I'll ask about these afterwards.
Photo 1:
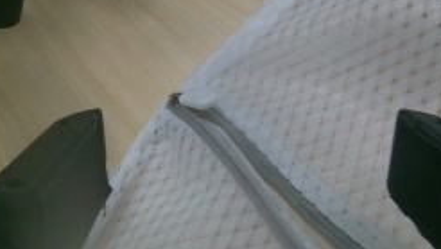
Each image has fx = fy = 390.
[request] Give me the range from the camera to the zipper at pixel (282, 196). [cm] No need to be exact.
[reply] Along the camera's viewing axis, the zipper at pixel (282, 196) is 15 cm out.
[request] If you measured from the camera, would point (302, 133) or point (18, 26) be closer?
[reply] Looking at point (302, 133) and point (18, 26), the camera sits closer to point (302, 133).
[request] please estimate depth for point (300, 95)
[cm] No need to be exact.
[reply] Along the camera's viewing axis, point (300, 95) is 17 cm out.
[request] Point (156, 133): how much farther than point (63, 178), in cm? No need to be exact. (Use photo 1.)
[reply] Measured from the camera, point (156, 133) sits behind point (63, 178) by 10 cm.
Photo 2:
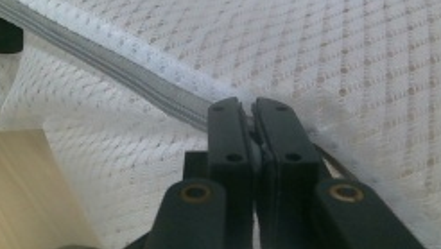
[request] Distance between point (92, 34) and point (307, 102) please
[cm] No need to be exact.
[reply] The real-world distance between point (92, 34) and point (307, 102) is approximately 9 cm.
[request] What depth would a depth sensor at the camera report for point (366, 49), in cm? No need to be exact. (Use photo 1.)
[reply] The z-distance from the camera to point (366, 49) is 16 cm.
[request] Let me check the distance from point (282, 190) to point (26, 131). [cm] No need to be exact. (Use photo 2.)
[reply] The actual distance between point (282, 190) and point (26, 131) is close to 22 cm.
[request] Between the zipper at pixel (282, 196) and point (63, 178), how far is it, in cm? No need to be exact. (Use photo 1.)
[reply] As the crow flies, point (63, 178) to the zipper at pixel (282, 196) is 10 cm.
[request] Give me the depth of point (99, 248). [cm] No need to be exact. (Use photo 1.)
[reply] The camera sees point (99, 248) at a depth of 17 cm.
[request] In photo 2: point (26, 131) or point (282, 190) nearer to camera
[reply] From the camera's viewpoint, the closer of point (26, 131) and point (282, 190) is point (282, 190).
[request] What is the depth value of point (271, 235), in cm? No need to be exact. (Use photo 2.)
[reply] The camera is separated from point (271, 235) by 8 cm.
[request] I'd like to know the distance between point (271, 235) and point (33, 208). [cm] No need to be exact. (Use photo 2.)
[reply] As the crow flies, point (271, 235) to point (33, 208) is 19 cm.
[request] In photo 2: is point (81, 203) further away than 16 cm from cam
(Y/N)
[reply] Y
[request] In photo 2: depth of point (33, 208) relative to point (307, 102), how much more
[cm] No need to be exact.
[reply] The depth of point (33, 208) exceeds that of point (307, 102) by 10 cm.
